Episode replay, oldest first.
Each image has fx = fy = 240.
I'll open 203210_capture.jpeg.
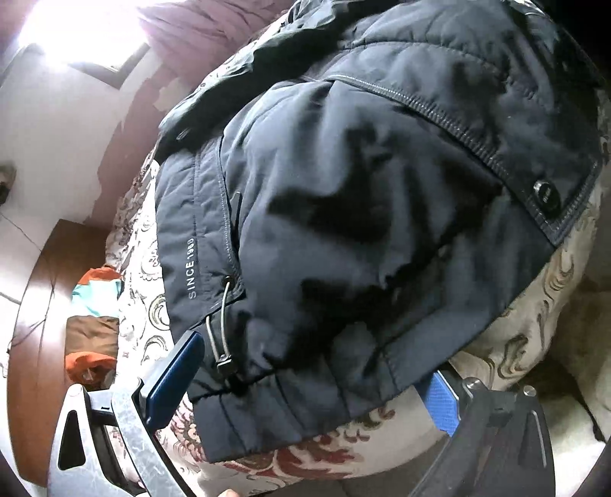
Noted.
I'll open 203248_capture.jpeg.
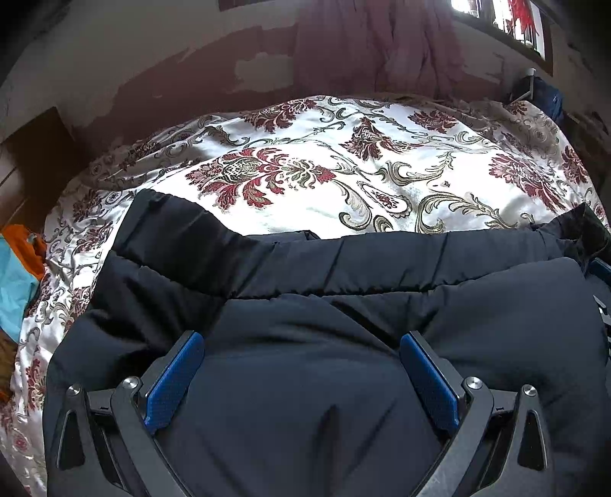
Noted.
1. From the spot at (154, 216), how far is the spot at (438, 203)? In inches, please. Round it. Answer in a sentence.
The segment joining the spot at (154, 216) and the spot at (438, 203) has a length of 12 inches.
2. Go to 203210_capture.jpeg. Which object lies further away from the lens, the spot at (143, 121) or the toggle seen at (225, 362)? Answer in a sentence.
Between the spot at (143, 121) and the toggle seen at (225, 362), the object deeper in the scene is the spot at (143, 121).
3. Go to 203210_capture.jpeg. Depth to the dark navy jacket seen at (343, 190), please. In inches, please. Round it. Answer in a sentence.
The camera sees the dark navy jacket seen at (343, 190) at a depth of 4 inches.
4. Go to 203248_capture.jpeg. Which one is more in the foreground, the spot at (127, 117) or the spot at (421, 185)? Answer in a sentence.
Of the spot at (127, 117) and the spot at (421, 185), the one in front from the camera's view is the spot at (421, 185).
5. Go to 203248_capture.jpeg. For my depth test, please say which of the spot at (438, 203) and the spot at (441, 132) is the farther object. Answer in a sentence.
As for the spot at (438, 203) and the spot at (441, 132), the farther away is the spot at (441, 132).
